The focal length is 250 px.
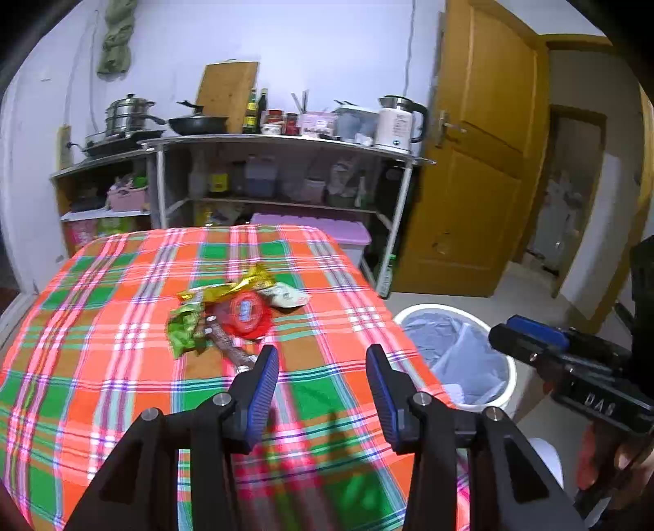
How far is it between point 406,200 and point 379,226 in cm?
20.1

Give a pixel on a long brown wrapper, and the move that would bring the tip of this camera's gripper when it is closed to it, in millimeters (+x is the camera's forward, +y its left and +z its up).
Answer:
(231, 353), offset (108, 95, -35)

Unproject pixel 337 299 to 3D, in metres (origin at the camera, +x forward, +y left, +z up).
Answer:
(0.355, -0.018, -0.019)

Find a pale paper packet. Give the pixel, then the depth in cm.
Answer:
(286,296), 34.2 cm

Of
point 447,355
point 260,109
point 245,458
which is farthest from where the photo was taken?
point 260,109

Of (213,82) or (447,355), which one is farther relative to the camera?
(213,82)

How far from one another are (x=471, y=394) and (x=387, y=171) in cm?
116.6

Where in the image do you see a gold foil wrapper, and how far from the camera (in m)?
[233,288], 0.268 m

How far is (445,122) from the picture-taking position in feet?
2.81

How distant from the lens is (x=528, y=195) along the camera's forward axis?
3.520 ft

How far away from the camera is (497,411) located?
2.49 inches

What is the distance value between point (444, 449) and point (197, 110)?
50.38 inches

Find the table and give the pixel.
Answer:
(102, 368)

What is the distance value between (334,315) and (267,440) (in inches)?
7.17

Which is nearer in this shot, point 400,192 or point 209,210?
point 400,192

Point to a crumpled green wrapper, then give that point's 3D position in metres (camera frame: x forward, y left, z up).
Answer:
(184,331), at (0.234, 0.148, -0.049)

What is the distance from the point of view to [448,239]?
1.20m

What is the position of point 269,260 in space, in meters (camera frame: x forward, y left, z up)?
(0.423, 0.093, 0.042)

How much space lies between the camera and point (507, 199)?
109.1cm

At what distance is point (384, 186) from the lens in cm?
123.8

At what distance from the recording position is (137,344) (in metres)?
0.22

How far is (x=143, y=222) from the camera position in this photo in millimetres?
902
